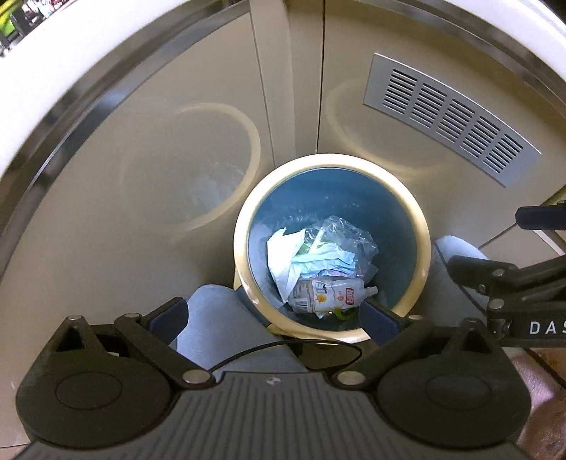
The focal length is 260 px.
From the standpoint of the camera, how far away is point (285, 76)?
33.7 cm

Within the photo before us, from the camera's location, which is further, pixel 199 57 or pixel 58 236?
pixel 199 57

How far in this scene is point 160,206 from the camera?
26.8cm

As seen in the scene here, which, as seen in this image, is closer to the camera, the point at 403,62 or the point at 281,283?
the point at 403,62

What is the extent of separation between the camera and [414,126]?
0.959 ft

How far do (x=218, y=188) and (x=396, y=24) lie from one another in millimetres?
309

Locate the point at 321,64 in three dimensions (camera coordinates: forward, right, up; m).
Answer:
(0.289, 0.061, 0.227)

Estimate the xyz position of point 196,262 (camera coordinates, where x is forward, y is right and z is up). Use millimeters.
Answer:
(410, -126, -41)

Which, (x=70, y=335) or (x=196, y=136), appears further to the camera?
(x=196, y=136)

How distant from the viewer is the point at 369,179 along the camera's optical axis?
0.407 meters

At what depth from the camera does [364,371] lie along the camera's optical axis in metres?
0.062

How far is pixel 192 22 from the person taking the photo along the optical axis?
0.161 metres

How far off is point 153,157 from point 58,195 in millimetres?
100

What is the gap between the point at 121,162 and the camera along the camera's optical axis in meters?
0.191

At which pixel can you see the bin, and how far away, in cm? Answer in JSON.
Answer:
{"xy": [244, 226], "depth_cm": 36.0}

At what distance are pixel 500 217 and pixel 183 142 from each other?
44.9 cm

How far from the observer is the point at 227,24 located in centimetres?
19.4

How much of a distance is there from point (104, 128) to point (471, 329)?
24.6 centimetres
